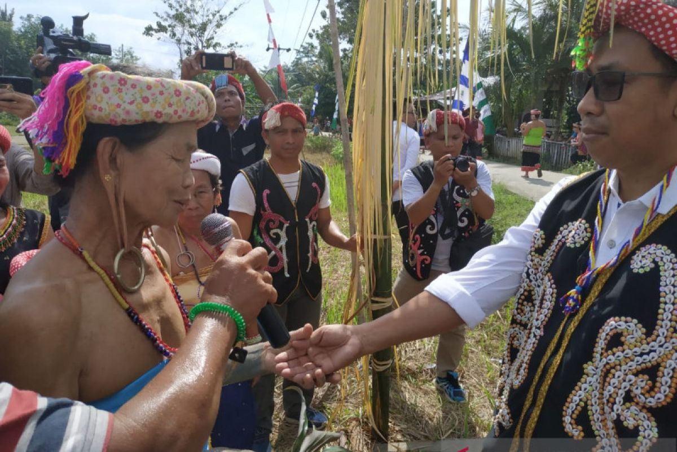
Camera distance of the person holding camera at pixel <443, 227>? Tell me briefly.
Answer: About 2.94 m from the camera.
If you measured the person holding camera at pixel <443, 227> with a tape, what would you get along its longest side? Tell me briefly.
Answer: 1.32 m.
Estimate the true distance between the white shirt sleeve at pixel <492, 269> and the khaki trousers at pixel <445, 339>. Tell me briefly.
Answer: roughly 1.42 m
